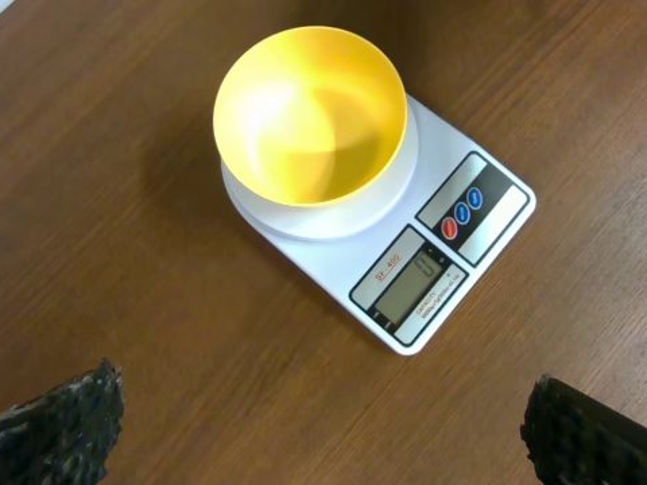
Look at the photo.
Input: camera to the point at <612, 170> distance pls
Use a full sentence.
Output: In this image, the depth of the point at <612, 170> is roughly 32.8 cm.
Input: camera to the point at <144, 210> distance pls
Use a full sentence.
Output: In this image, the depth of the point at <144, 210> is roughly 35.6 cm.
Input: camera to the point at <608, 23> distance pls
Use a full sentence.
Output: In this image, the depth of the point at <608, 23> is roughly 35.6 cm.
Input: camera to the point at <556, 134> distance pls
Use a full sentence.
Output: In this image, the depth of the point at <556, 134> is roughly 33.8 cm.
